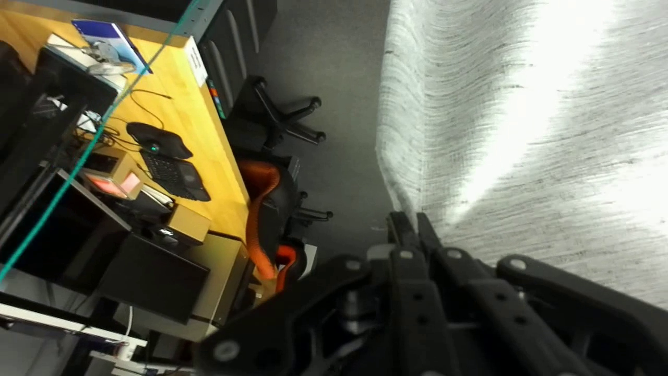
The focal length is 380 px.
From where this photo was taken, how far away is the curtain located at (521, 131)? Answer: 0.18 metres.
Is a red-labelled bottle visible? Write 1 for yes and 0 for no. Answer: 0
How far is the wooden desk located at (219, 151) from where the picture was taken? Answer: 1.49 metres.
